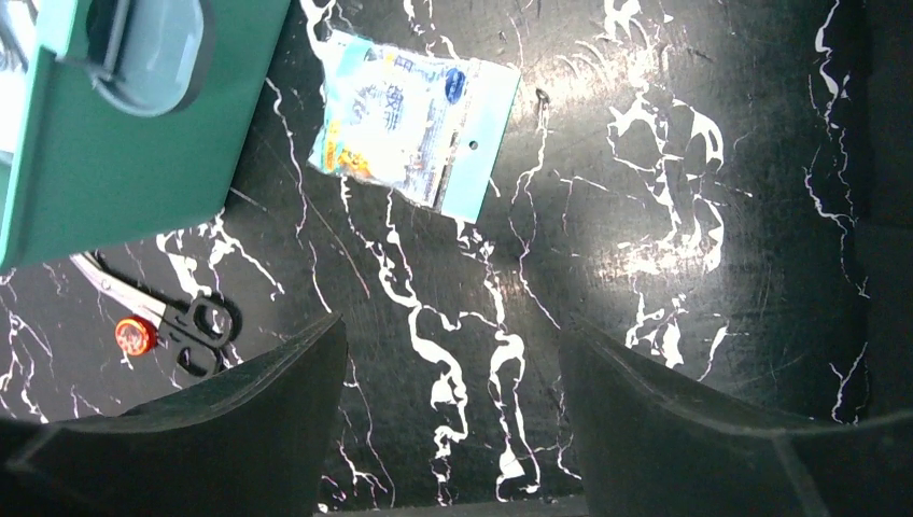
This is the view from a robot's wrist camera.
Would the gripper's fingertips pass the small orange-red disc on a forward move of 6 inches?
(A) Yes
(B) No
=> A
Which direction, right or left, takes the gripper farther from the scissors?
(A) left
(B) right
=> B
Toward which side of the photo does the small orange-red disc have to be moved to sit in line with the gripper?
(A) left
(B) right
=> B
